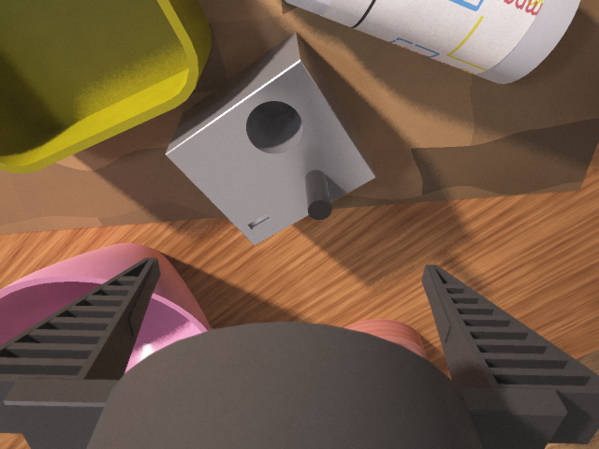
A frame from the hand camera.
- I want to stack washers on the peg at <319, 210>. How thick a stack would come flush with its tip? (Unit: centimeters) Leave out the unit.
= 2.7
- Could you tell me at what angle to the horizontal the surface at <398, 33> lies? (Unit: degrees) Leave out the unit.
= 50
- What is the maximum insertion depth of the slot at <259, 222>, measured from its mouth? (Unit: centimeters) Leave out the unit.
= 0.3
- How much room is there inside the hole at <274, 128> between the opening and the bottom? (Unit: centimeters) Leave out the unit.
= 4.5
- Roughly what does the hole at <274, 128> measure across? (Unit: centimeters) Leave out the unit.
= 2.6
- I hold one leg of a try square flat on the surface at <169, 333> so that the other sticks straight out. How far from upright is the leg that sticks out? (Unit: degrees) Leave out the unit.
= 59
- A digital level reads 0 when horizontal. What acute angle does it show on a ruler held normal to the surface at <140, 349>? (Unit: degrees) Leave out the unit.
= 30
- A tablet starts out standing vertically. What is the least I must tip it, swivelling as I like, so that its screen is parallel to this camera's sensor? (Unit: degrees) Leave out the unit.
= 53
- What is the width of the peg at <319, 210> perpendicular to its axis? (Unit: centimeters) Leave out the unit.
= 1.1
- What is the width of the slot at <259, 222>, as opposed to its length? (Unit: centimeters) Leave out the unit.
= 0.4
